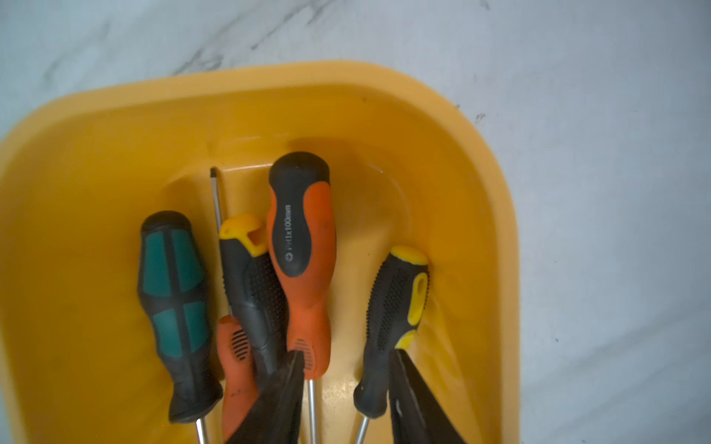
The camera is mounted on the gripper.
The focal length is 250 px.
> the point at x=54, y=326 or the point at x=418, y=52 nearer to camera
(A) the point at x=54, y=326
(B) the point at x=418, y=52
A
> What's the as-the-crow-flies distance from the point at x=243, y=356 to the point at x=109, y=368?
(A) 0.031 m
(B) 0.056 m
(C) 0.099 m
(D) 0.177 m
B
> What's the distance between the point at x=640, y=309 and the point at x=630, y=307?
0.005 m
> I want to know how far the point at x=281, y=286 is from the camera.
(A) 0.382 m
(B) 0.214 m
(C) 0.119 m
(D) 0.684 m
C
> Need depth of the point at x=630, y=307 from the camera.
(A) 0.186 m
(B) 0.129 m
B
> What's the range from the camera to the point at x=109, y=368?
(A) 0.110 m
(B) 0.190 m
A
